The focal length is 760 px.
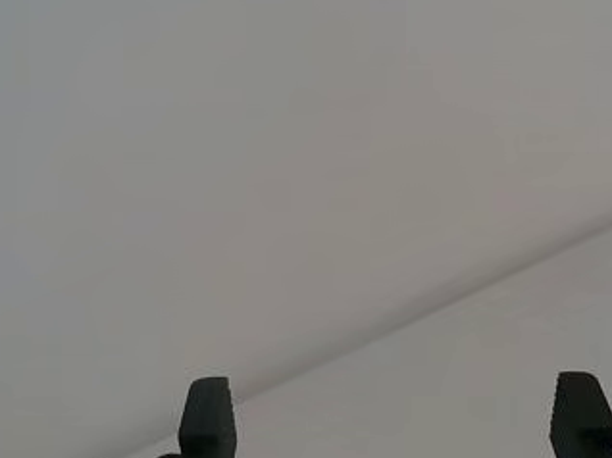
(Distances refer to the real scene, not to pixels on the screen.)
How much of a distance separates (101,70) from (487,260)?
252 mm

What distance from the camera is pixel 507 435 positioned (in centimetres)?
30.4

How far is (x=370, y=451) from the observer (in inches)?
12.39

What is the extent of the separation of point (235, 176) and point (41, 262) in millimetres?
98

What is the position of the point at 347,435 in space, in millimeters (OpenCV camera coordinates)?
(18, 91, 328)

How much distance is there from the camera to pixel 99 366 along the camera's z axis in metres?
0.376

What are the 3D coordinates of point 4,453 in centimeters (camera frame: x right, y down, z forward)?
(-14.5, 10.9, 36.8)

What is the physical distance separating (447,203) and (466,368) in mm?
121

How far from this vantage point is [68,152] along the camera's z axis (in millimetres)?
339

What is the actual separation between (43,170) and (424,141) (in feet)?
0.653

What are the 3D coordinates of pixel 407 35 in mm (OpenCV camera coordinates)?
(52, -98, 397)

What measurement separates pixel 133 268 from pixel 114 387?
6.4 centimetres

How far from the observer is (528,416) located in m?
0.311

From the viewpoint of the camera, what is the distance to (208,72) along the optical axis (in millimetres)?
356

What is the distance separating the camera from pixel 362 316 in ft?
1.433

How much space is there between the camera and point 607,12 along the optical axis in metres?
0.446

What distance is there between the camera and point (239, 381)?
41.4 cm

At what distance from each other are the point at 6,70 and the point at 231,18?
0.322 ft
